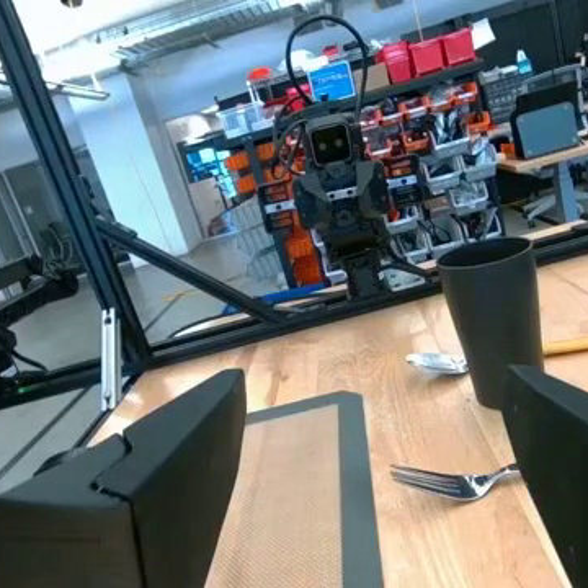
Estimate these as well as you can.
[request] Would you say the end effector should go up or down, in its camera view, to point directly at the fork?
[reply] Go down.
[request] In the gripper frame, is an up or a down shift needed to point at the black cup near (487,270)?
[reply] Shift down.
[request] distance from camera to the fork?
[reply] About 359 mm.
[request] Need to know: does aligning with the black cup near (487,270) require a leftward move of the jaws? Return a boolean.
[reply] False
